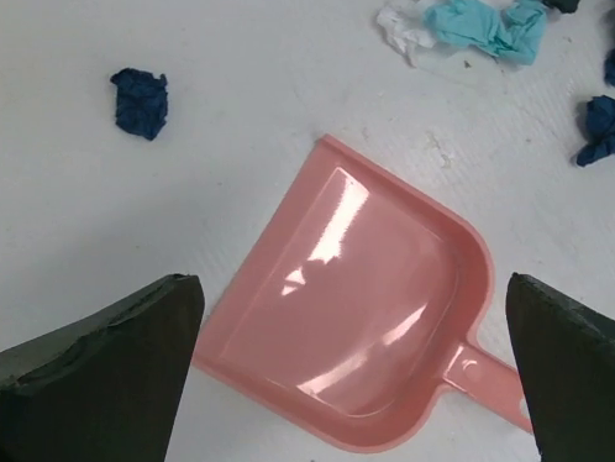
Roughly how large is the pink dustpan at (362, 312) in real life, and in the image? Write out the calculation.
True size ≈ 17.0 cm
Edge pixels: (256, 246), (520, 410)
Size in the image = √((520 - 256)² + (410 - 246)²) = 311 px
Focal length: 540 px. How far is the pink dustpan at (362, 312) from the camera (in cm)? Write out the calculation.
Distance from the camera = focal length × true size / size in the image = 540 × 17.0 / 311 = 29.5 cm
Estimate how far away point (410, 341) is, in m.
0.317
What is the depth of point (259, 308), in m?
0.302
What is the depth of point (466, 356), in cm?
29.1
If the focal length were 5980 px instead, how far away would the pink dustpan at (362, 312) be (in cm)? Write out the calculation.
Distance from the camera = focal length × true size / size in the image = 5980 × 17.0 / 311 = 326.9 cm
